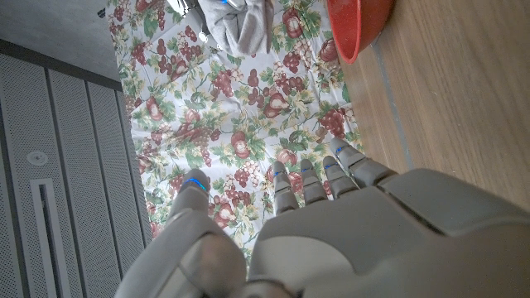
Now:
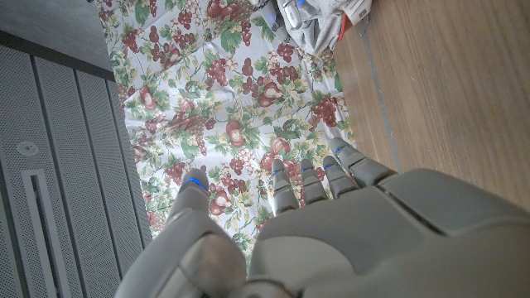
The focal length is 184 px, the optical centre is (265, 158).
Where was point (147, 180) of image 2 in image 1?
[152, 191]
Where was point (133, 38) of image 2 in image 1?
[141, 51]
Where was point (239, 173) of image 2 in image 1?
[244, 185]
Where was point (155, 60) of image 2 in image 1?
[162, 71]
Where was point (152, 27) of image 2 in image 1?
[160, 40]
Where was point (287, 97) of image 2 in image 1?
[294, 108]
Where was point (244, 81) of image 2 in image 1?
[250, 92]
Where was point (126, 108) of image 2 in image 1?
[132, 119]
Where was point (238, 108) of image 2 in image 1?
[243, 119]
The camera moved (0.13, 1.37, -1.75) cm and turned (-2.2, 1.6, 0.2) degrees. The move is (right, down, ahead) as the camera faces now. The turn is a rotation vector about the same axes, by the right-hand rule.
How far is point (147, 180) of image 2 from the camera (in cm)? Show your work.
In image 1: (152, 191)
Lens distortion: small
Without the rotation = (152, 191) rotated by (2.2, -1.6, -0.2) degrees = (146, 185)
Disparity in y = 185 - 180 = 5 px, too small to triangulate
Depth by eye ≈ 76.7 cm
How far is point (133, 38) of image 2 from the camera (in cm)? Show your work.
In image 1: (141, 51)
Lens distortion: small, but non-square pixels can throw off triangulation
Depth by eye ≈ 76.1 cm
